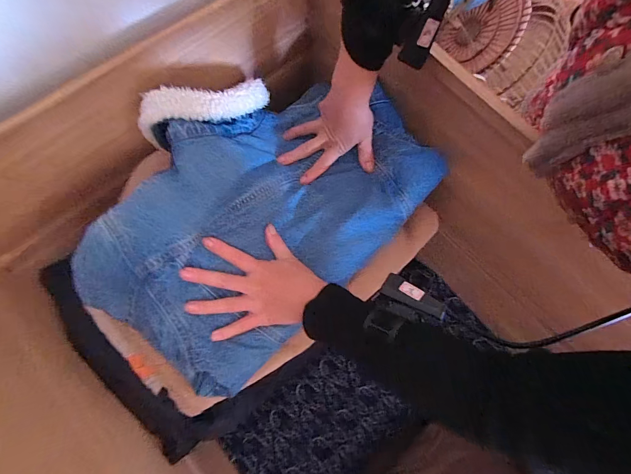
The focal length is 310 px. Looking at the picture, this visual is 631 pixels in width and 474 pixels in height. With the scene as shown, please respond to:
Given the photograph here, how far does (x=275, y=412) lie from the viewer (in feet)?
2.356

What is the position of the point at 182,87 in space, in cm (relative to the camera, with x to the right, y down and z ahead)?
(-15.8, -17.8, 37.1)

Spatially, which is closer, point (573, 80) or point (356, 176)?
point (573, 80)

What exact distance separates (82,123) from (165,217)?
172 mm

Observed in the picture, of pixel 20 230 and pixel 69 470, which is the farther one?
pixel 20 230

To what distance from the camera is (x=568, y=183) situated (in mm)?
242

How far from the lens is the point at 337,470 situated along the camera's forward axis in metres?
0.685

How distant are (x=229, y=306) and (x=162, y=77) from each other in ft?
1.043

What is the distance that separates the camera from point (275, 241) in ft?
1.429

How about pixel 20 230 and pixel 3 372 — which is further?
pixel 20 230

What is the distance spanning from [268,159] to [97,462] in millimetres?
453

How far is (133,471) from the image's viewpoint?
0.425m

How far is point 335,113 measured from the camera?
1.393 feet

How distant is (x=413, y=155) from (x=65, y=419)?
58.5 centimetres

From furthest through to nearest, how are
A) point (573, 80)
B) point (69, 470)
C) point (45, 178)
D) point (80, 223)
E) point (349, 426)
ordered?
point (349, 426)
point (80, 223)
point (45, 178)
point (69, 470)
point (573, 80)

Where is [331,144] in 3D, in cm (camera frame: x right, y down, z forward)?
(2.4, -14.0, 47.4)

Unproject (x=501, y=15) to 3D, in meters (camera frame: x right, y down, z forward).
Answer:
(0.394, -0.468, 0.658)

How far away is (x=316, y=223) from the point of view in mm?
446

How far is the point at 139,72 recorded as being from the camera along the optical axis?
1.280ft

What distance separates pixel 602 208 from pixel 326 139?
0.336m

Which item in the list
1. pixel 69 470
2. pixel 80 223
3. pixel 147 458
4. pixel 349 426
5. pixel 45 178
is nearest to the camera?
pixel 69 470

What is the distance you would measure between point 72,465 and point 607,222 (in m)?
0.572

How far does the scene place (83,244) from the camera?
13.87 inches
